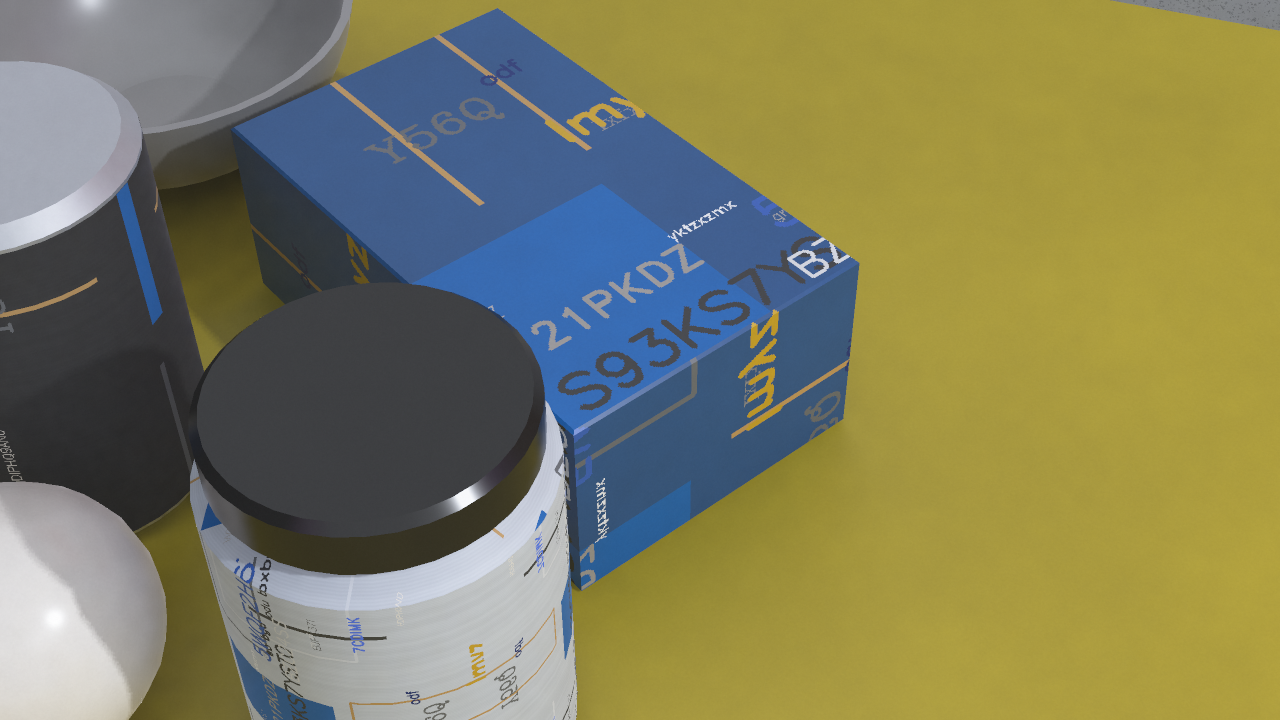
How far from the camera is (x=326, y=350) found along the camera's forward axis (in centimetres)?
35.7

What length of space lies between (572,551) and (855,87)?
9.36 inches

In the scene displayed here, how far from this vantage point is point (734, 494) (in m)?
0.478

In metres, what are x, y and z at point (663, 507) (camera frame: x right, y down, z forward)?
(0.006, 0.038, 0.458)

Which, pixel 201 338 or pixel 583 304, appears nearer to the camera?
pixel 583 304

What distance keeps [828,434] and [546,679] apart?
0.141 meters

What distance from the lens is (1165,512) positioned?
47.2 cm

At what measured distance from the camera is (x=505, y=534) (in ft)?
1.130

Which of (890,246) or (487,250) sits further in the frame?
(890,246)

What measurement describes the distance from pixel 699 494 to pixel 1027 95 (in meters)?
0.224

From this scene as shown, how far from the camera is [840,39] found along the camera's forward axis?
0.633 meters

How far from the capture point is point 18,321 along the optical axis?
0.405 metres

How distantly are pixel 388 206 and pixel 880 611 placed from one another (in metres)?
0.168

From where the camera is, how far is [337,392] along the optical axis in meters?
0.349

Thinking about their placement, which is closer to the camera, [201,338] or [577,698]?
[577,698]

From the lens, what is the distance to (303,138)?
49.5 centimetres

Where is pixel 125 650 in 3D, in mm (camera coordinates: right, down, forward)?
(-115, 65, 392)
